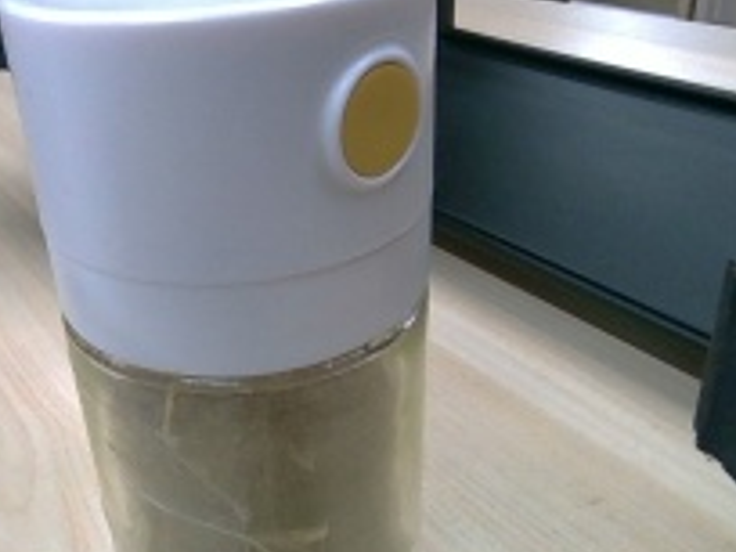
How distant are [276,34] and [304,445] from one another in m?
0.063

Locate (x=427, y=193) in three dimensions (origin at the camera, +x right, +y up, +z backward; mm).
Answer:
(8, 13, -120)

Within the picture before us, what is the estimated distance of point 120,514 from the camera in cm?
13.7

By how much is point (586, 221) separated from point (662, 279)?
4.3 cm

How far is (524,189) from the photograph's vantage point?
13.32 inches

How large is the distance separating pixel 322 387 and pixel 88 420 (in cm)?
4.5

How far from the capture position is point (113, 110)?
91mm

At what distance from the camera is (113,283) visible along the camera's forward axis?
0.106 metres

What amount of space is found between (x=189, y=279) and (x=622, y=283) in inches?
8.02

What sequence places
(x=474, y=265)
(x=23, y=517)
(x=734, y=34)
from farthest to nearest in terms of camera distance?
(x=734, y=34)
(x=474, y=265)
(x=23, y=517)

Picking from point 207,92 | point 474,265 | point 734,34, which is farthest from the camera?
point 734,34

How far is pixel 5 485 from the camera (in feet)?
0.661

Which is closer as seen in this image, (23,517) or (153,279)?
(153,279)

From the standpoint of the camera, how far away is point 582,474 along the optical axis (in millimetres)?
209

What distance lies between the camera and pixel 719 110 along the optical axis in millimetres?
415

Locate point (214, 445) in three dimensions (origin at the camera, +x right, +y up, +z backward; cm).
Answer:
(-2.4, -2.6, -11.9)

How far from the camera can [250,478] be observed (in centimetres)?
12.2

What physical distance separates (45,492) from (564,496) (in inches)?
5.16

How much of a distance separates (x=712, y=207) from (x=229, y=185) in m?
0.272

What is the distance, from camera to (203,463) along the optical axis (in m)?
0.120

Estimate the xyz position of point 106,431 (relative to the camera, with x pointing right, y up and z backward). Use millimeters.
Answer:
(-44, -26, -128)

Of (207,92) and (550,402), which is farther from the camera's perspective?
(550,402)

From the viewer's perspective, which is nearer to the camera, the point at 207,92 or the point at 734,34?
the point at 207,92
